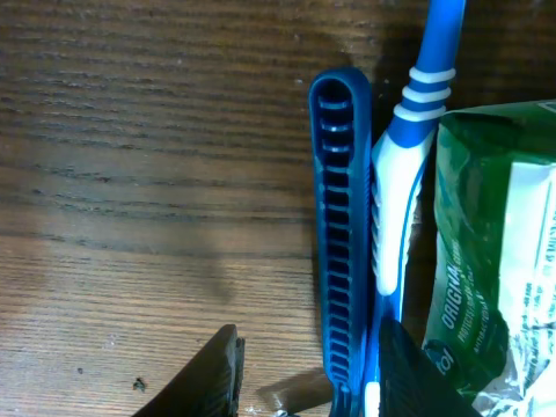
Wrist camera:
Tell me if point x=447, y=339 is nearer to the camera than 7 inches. Yes
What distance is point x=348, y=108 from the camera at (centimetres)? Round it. Depth: 7 centimetres.
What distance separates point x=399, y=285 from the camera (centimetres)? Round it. I'd estimate 9 centimetres.
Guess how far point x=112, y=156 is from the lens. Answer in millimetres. 91 millimetres.
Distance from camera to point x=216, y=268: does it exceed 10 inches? No
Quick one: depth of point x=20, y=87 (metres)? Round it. Approximately 0.08 metres.
